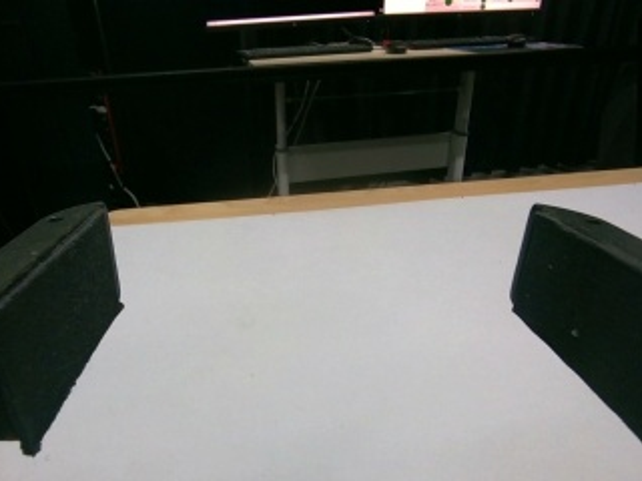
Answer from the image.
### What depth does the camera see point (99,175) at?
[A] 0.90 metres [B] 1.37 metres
[B] 1.37 metres

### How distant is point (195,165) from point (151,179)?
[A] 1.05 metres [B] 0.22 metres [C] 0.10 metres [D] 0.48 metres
[B] 0.22 metres

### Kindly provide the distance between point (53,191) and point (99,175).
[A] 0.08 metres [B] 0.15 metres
[B] 0.15 metres

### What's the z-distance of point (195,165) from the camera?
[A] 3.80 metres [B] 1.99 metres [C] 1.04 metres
[B] 1.99 metres

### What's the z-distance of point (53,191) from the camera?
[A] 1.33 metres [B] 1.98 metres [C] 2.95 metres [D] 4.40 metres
[A] 1.33 metres

